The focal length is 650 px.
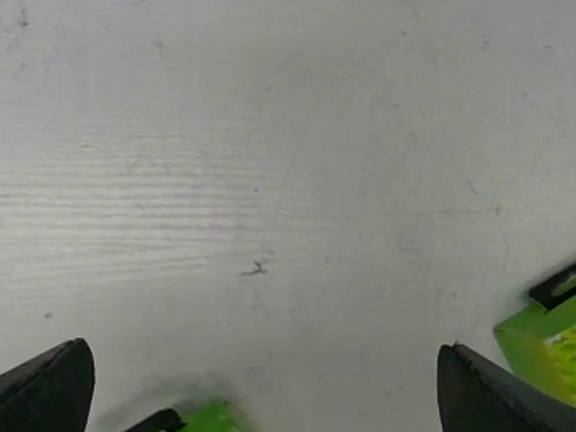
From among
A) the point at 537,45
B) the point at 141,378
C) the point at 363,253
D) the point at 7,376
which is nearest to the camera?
the point at 7,376

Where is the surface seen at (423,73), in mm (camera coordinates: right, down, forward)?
(73, -76, 359)

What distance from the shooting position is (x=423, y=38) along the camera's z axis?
36.1 centimetres

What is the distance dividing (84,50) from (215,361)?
17.0cm

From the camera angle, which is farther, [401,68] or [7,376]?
[401,68]

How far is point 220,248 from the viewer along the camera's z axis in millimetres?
335

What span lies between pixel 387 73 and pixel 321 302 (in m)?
0.128

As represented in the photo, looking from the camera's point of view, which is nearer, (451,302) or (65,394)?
(65,394)

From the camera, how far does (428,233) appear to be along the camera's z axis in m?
0.353

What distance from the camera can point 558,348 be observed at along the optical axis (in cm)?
30.3

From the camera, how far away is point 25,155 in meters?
0.324

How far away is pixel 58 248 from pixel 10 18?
11.5 centimetres

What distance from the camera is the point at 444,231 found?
1.165 ft

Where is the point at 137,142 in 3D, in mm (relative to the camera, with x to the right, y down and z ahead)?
(-76, -37, 333)

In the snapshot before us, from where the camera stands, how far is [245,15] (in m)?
0.346

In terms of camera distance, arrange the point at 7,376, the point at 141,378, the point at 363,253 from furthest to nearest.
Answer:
the point at 363,253, the point at 141,378, the point at 7,376

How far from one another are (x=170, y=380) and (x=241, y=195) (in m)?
0.102

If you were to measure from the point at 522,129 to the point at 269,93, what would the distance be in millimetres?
142

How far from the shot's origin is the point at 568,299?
332 mm

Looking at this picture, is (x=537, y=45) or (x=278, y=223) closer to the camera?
(x=278, y=223)

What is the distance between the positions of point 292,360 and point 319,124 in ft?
0.410

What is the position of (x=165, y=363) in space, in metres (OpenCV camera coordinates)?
(-0.062, 0.076, 0.327)

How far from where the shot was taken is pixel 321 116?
34.9 cm
